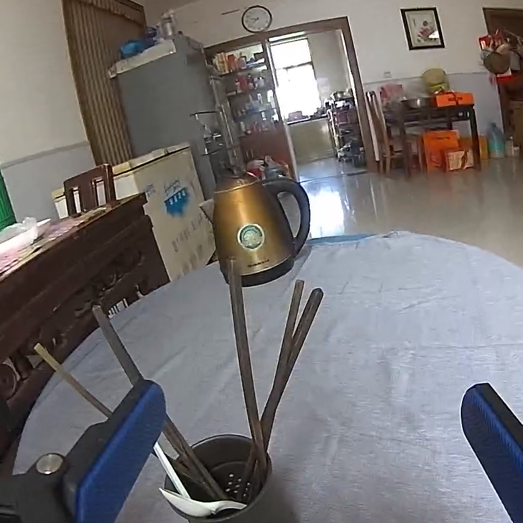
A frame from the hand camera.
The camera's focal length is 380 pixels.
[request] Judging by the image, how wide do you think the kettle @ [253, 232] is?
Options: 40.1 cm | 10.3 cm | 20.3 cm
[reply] 20.3 cm
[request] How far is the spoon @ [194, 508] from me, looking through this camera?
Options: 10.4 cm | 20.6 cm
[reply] 20.6 cm
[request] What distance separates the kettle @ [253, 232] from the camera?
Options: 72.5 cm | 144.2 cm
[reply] 72.5 cm
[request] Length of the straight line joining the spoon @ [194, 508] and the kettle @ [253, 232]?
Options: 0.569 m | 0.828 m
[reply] 0.569 m
